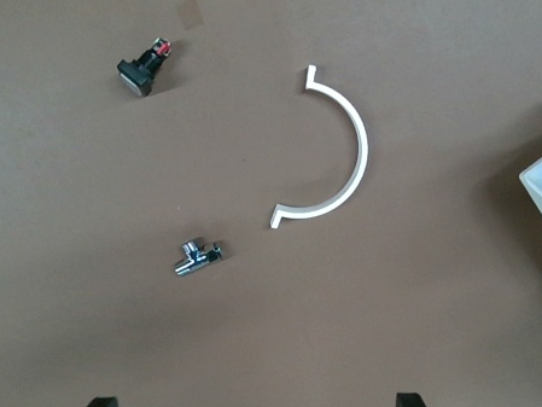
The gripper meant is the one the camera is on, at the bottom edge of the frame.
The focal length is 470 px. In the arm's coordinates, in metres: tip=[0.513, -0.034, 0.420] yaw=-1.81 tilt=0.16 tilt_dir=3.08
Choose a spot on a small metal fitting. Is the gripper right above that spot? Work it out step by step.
Small metal fitting: pixel (198, 259)
Spot straight below the gripper: (270, 193)
Offset right in the picture ≈ -0.092 m
Offset up in the picture ≈ -0.076 m
Picture right, in the arm's axes = (cos(yaw), sin(yaw)) = (cos(-1.81), sin(-1.81)) = (-0.237, -0.972)
Picture up, in the arm's axes = (-sin(yaw), cos(yaw)) = (0.972, -0.237)
Move = offset right × picture right + offset up × picture up = -0.092 × (-0.237, -0.972) + (-0.076) × (0.972, -0.237) = (-0.052, 0.107) m
Goal = tip + move = (0.513, -0.034) + (-0.052, 0.107) = (0.461, 0.073) m
Length of the move = √((-0.052)² + 0.107²) = 0.119 m
Lined up (within 0.02 m)? 0.119 ≥ 0.02, so no
